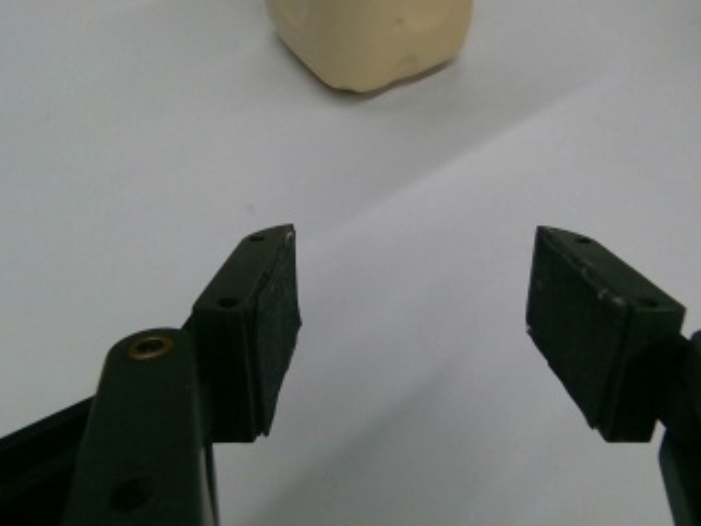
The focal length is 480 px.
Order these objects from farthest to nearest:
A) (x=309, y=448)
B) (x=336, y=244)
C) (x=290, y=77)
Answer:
(x=290, y=77), (x=336, y=244), (x=309, y=448)

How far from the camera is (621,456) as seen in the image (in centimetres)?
13.9

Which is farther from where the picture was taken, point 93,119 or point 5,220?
point 93,119

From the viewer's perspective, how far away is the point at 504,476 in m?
0.14

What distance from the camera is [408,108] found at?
8.61 inches

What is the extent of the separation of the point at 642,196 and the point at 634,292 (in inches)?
5.83

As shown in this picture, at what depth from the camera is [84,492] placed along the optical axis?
0.168 ft

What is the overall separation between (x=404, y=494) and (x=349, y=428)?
2.4cm

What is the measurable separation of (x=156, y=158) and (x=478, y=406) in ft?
0.51

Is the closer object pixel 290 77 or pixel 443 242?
pixel 443 242

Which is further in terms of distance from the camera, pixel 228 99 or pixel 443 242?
pixel 228 99

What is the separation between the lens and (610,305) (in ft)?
0.25

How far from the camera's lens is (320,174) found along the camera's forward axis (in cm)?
19.6

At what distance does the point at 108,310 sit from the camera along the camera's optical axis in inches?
6.33

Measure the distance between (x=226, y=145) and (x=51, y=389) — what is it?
0.11 m

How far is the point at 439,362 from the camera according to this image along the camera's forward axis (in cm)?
15.4

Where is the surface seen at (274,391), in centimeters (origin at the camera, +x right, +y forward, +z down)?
(-1.4, 8.7, 2.3)

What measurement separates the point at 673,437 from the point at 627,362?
12 millimetres

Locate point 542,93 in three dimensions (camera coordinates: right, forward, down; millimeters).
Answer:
(95, 229, -84)

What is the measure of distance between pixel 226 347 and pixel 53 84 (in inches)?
8.12

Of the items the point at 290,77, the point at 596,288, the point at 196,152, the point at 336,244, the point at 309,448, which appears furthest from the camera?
the point at 290,77

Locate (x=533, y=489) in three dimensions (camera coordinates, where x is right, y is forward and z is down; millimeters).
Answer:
(53, 134, 66)

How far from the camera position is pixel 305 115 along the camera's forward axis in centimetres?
21.4
